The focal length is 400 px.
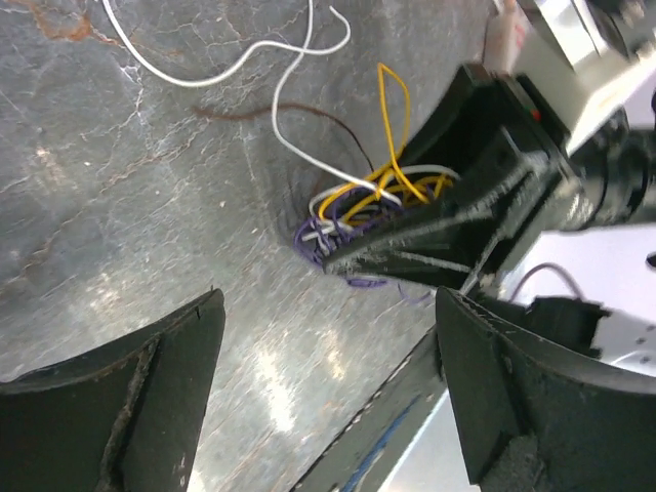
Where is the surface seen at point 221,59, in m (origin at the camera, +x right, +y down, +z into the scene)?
(-0.052, -0.086, 0.183)

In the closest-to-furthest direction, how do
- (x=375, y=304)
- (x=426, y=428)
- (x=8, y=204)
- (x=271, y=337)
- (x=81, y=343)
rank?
(x=8, y=204) < (x=81, y=343) < (x=271, y=337) < (x=375, y=304) < (x=426, y=428)

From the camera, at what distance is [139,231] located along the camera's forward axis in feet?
0.55

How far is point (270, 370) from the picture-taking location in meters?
0.25

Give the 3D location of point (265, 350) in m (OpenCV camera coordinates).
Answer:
(-0.041, 0.062, 0.242)

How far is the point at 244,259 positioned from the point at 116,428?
5.62 inches

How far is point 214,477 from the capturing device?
227 millimetres

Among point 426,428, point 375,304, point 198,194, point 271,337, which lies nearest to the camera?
point 198,194

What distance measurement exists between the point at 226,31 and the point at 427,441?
49.5cm

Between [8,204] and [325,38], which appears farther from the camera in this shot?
[325,38]

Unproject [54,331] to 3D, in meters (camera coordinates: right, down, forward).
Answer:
(-0.105, 0.032, 0.149)

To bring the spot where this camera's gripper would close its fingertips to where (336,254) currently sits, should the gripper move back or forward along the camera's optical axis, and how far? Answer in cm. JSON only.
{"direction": "forward", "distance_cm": 7.0}

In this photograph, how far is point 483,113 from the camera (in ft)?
0.64

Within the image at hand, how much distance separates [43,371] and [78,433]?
21mm

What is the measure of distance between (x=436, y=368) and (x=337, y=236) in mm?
299

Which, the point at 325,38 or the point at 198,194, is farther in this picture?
the point at 325,38

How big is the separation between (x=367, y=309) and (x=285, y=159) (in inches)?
5.97

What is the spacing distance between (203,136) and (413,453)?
43.4cm

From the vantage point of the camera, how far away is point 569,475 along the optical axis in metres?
0.07

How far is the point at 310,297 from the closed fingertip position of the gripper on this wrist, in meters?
0.12

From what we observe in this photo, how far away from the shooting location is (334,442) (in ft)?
1.07

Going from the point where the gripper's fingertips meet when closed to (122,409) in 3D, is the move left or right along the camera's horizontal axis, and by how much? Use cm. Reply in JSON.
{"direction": "left", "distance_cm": 3.9}

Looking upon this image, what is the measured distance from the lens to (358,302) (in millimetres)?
313

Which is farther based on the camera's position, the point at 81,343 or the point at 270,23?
the point at 270,23

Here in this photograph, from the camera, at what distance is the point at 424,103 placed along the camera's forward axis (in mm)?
339

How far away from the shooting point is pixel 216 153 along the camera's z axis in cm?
19.0

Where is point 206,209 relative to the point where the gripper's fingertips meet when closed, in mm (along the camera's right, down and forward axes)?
(-59, -37, 42)
